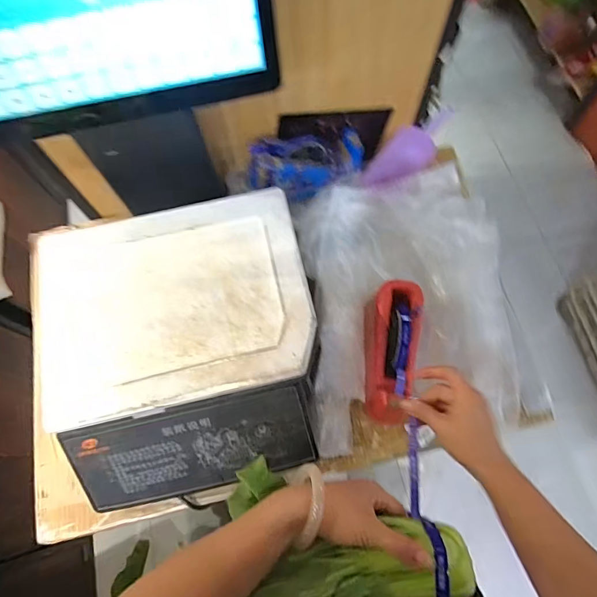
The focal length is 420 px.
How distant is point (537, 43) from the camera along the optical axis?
1914mm

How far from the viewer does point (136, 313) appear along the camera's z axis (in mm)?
553

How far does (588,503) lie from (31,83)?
1.877 meters

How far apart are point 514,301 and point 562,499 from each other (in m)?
0.724

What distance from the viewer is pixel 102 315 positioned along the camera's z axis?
0.552 m

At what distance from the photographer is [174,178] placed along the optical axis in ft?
2.059

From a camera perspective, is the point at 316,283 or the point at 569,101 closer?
the point at 316,283

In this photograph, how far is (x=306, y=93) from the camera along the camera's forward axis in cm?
63.5

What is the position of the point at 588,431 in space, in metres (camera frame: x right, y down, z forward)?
(0.995, 0.458, 1.439)

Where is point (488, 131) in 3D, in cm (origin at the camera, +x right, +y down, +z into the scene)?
(85.8, -75.4, 188.5)

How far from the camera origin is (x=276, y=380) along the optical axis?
528 millimetres

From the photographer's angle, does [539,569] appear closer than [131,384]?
Yes

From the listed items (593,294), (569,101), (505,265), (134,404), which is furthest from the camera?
(569,101)

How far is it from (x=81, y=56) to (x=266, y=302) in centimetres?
32.6

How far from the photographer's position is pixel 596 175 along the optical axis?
5.726ft

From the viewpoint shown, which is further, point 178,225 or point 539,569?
point 178,225

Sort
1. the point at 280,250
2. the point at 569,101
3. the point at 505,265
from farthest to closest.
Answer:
the point at 569,101
the point at 505,265
the point at 280,250

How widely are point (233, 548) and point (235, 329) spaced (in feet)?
0.884

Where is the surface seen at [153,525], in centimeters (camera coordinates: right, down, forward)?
(-45.3, 70.9, 130.9)

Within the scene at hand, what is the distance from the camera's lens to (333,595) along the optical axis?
1.184 feet

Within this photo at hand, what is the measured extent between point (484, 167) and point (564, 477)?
48.41 inches

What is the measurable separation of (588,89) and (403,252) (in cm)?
163.0

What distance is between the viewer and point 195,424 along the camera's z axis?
556 mm
